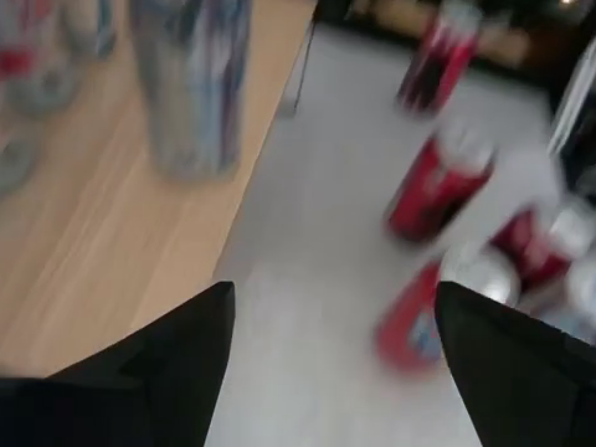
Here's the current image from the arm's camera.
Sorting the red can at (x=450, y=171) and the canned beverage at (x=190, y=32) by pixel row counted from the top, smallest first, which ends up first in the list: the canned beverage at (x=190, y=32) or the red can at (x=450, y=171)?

the canned beverage

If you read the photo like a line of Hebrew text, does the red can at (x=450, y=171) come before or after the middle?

before

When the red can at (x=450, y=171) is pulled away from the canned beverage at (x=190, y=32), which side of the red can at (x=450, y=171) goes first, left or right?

right

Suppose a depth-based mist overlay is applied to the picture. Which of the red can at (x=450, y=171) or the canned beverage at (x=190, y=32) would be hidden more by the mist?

the red can

